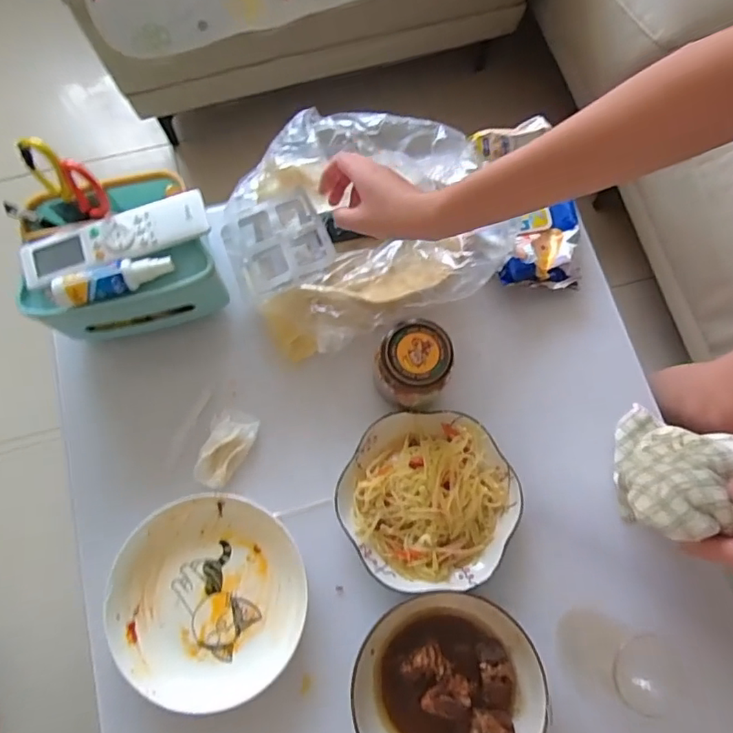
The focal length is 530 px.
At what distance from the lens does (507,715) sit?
51.7 centimetres

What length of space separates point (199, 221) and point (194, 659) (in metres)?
0.453

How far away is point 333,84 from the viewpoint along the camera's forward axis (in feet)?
3.889

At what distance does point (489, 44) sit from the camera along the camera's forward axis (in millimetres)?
1251

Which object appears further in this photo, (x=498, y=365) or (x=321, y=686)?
(x=498, y=365)

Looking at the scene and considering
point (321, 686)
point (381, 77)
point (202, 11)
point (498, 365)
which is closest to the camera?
point (321, 686)

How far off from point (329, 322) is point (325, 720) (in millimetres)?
416

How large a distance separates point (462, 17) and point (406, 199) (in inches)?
34.14

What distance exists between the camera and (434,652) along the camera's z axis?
1.749ft

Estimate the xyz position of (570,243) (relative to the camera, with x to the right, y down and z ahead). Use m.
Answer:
(0.251, -0.151, 0.650)

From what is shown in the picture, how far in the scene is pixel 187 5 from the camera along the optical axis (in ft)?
2.767

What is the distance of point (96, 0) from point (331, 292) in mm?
658

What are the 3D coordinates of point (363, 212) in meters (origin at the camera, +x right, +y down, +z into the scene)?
(-0.003, -0.134, 0.461)

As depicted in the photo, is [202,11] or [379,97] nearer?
[202,11]

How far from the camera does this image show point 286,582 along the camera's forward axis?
0.569 metres

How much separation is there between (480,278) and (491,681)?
42.4cm

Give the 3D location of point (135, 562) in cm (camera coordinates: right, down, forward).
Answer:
(-24.6, 20.8, 56.3)

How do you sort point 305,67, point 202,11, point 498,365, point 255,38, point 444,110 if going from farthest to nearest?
1. point 444,110
2. point 305,67
3. point 255,38
4. point 202,11
5. point 498,365

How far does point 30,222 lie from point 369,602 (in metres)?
0.547

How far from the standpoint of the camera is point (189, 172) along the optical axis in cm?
129.2

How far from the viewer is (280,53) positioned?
3.336ft

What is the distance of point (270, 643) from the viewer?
0.546 m
